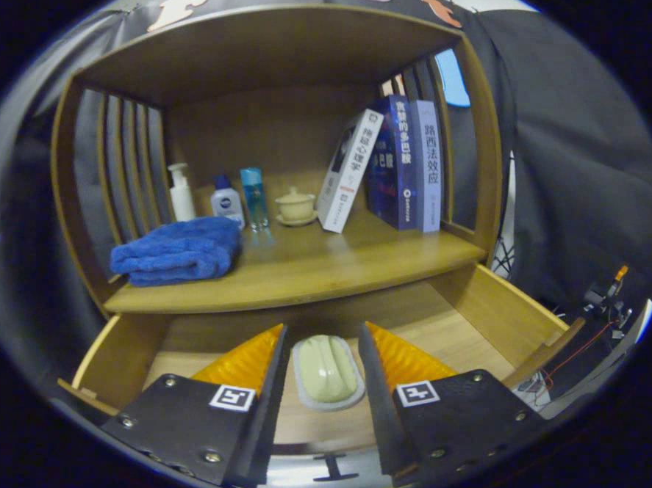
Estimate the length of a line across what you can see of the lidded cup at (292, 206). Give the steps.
Actual size ≈ 6.9 cm
Endpoints: (278, 207), (314, 205)
Size in the image = sqrt((314 - 278)^2 + (207 - 205)^2) = 36 px
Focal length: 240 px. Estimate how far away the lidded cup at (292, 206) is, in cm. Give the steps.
Distance from the camera = focal length * actual size / size in the image = 240 * 6.9 / 36 = 46.0 cm
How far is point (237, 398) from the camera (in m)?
0.059
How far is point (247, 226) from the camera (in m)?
0.503
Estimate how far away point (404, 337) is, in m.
0.285
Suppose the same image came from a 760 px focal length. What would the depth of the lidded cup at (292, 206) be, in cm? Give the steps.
Distance from the camera = focal length * actual size / size in the image = 760 * 6.9 / 36 = 145.7 cm
